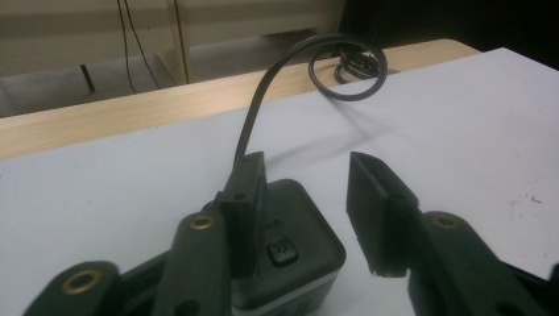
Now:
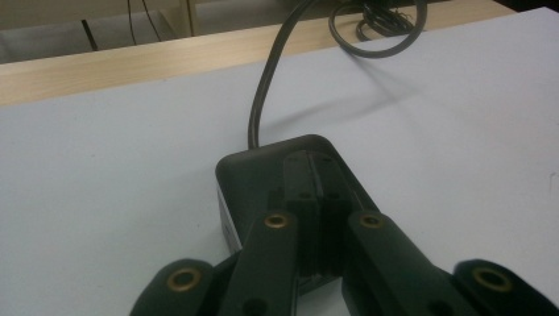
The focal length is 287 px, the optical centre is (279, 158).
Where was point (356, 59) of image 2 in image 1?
[334, 102]
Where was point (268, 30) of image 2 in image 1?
[254, 77]
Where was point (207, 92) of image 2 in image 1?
[196, 138]
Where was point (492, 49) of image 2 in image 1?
[458, 87]
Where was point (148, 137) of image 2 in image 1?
[141, 183]
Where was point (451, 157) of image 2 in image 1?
[421, 190]
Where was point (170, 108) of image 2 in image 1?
[162, 155]
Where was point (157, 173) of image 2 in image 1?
[149, 216]
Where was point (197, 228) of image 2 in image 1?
hidden
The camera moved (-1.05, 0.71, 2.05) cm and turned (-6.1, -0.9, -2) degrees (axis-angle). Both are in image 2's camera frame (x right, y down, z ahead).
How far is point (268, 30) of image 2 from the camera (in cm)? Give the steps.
In image 1: (254, 77)
Lens distortion: small
Corrected for the turn = (254, 77) rotated by (6.1, 0.9, 2) degrees = (261, 42)
Parallax in y = 42 - 30 = 12 px
Pixels from centre = 42 - 158 = -116 px
Depth = (focal length * move down - pixels from centre * move ahead) / parallax = (287 * 0.71 - (-116) * 2.05) / 12 = (203.77 - (-237.8)) / 12 = 441.57 / 12 = 36.8 cm
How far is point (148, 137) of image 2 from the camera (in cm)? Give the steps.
In image 1: (141, 183)
Lens distortion: small
Corrected for the turn = (141, 183) rotated by (6.1, 0.9, 2) degrees = (147, 148)
Parallax in y = 148 - 137 = 11 px
Pixels from centre = 148 - 158 = -10 px
Depth = (focal length * move down - pixels from centre * move ahead) / parallax = (287 * 0.71 - (-10) * 2.05) / 11 = (203.77 - (-20.5)) / 11 = 224.27 / 11 = 20.4 cm
